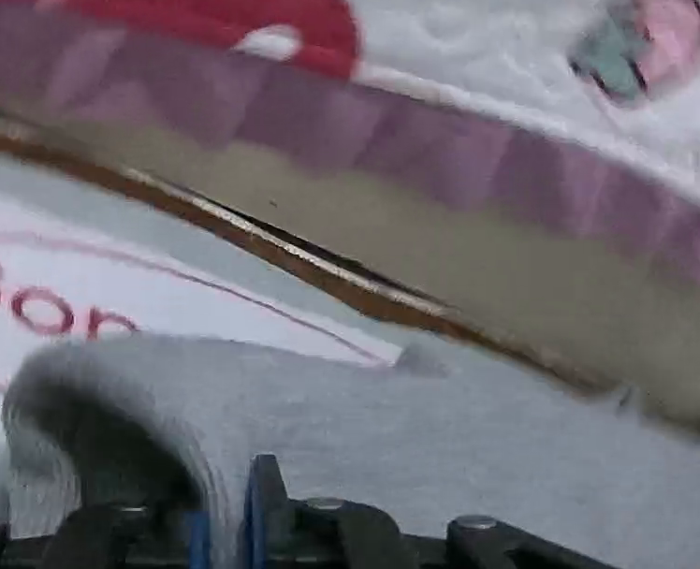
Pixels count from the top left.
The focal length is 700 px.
Report the depth difference of point <686, 240> with respect to point <147, 116>.

About 9.3 centimetres further away.

Please tell me the depth of the purple-frilled blanket at <311, 107> as seen from the camera.

The camera is 29.3 centimetres from the purple-frilled blanket at <311, 107>.

Kindly provide the distance between point <144, 66> and the purple-frilled blanket at <311, 107>.

Approximately 7.1 centimetres.

